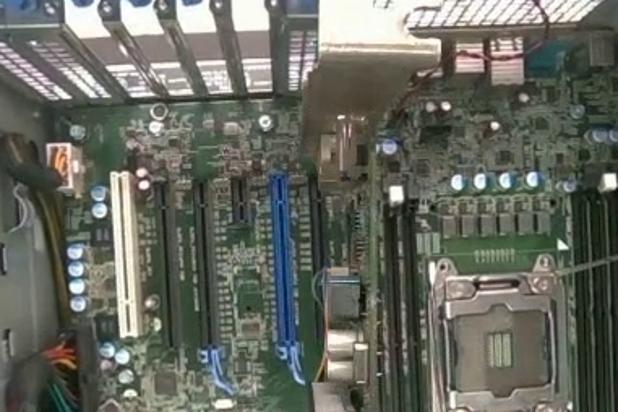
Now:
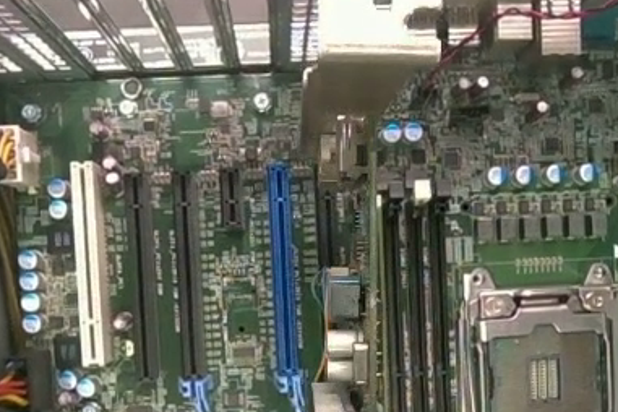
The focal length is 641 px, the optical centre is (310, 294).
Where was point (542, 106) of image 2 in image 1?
[495, 125]
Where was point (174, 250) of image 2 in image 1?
[193, 244]
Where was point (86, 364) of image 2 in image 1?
[123, 336]
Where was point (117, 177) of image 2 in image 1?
[148, 184]
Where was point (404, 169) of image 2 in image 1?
[382, 177]
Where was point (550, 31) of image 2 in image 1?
[498, 65]
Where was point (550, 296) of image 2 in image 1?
[504, 281]
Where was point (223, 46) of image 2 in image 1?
[233, 77]
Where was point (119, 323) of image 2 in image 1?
[149, 303]
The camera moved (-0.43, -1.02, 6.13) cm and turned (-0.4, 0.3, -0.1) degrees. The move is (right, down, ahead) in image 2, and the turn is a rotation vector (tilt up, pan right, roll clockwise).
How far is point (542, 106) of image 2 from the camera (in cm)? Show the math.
In image 1: (495, 125)
Lens distortion: small
Corrected for the turn = (495, 125) rotated by (0.4, -0.3, 0.1) degrees = (492, 121)
Parallax in x = 492 - 542 = -50 px
Pixels from centre = 492 - 310 = 182 px
Depth = (focal length * move right - pixels from centre * move ahead) / parallax = (641 * (-0.43) - 182 * 6.13) / (-50) = (-275.63 - 1115.66) / (-50) = -1391.29 / (-50) = 27.8 cm
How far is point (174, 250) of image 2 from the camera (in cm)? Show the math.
In image 1: (193, 244)
Lens distortion: small
Corrected for the turn = (193, 244) rotated by (0.4, -0.3, 0.1) degrees = (190, 239)
Parallax in x = 190 - 174 = 16 px
Pixels from centre = 190 - 310 = -120 px
Depth = (focal length * move right - pixels from centre * move ahead) / parallax = (641 * (-0.43) - (-120) * 6.13) / 16 = (-275.63 - (-735.6)) / 16 = 459.97 / 16 = 28.7 cm
